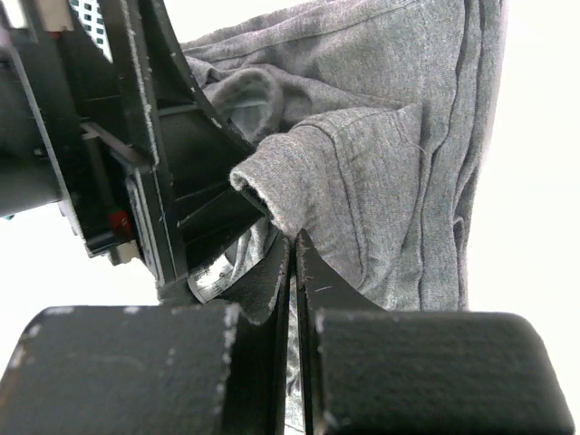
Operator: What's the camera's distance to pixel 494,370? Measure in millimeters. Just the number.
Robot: 30
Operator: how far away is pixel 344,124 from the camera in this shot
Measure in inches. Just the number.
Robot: 6.3
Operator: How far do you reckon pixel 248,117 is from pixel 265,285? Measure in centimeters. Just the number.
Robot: 15.2
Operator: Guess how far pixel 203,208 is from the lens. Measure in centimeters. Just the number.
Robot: 14.6
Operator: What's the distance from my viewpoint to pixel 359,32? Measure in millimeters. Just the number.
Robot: 175
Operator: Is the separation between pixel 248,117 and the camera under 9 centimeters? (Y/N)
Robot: N
